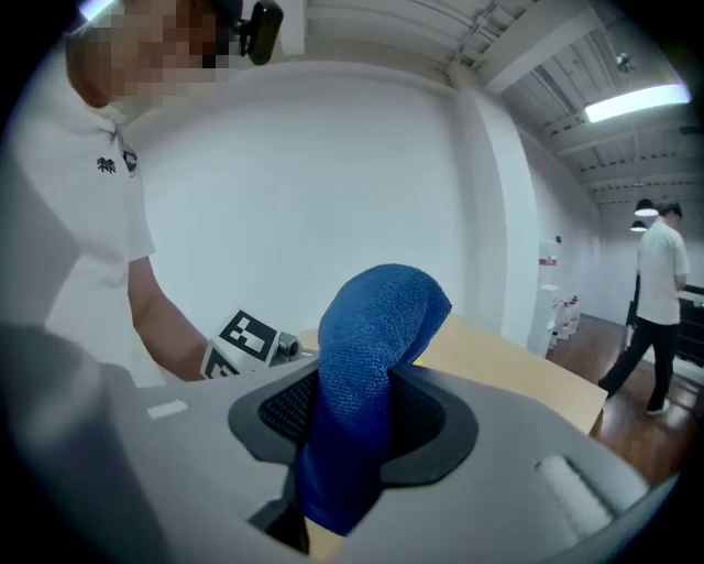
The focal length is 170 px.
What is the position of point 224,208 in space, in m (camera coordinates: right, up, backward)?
(-0.749, 0.412, -0.779)

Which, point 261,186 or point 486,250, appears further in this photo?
point 486,250

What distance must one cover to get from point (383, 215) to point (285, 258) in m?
0.620

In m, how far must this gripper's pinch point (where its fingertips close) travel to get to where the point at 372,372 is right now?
0.031

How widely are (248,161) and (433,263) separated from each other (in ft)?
4.390

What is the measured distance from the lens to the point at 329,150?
83.9 cm

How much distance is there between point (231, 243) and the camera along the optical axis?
2.671 ft

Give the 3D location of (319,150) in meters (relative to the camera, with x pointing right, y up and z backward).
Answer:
(-0.204, 0.767, -0.829)

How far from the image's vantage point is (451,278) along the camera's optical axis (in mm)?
1086

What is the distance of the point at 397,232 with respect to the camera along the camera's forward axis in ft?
3.203

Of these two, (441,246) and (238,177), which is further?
(441,246)

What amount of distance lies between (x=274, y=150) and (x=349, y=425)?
1200mm

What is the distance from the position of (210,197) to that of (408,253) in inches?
50.04

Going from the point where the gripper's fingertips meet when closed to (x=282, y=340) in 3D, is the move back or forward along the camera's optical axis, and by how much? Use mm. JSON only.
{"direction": "forward", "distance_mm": 70}

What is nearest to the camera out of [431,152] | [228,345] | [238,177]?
[228,345]

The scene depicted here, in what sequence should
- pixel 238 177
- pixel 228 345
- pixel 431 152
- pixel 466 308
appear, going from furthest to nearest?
1. pixel 466 308
2. pixel 431 152
3. pixel 238 177
4. pixel 228 345

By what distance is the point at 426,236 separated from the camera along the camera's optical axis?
101.3 centimetres

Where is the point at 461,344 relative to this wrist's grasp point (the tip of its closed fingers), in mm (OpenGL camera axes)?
(529, -261, -589)

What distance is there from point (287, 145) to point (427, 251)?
109.2 centimetres

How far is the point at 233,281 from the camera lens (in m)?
0.838

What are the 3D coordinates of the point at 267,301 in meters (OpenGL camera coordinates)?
(-0.493, -0.124, -0.885)

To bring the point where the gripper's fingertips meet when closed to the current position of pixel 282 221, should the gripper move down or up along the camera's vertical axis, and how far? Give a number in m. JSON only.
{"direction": "up", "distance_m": 0.373}

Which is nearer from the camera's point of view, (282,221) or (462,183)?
(282,221)

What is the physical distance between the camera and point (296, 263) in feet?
2.938

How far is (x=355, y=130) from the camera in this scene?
2.775ft

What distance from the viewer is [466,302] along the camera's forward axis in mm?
1141

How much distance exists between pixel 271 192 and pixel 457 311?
1484 mm
